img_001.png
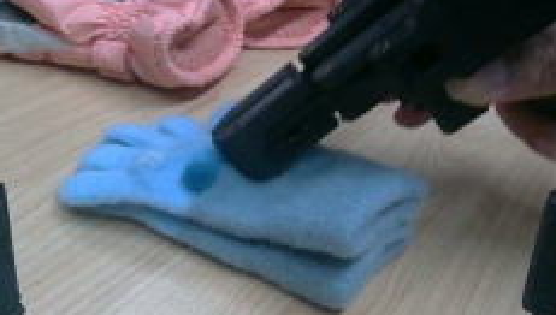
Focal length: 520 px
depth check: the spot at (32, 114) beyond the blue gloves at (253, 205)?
Yes.
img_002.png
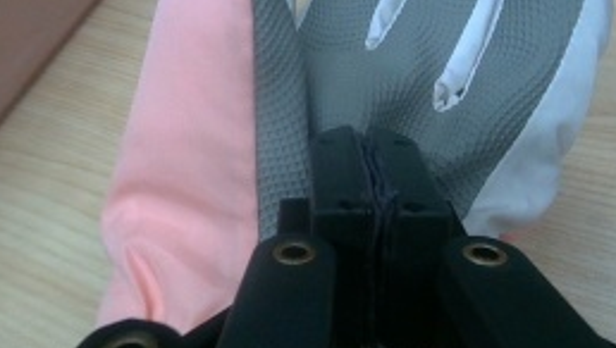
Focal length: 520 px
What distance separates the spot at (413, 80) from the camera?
12 centimetres.
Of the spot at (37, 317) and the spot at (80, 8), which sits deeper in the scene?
The spot at (80, 8).
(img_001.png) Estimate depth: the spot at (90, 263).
18 centimetres.
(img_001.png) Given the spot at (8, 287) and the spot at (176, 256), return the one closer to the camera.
The spot at (8, 287).
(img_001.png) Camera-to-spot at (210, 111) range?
29 centimetres.
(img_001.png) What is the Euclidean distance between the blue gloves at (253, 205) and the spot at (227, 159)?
2 centimetres.
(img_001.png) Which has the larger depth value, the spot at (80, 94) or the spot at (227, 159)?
The spot at (80, 94).
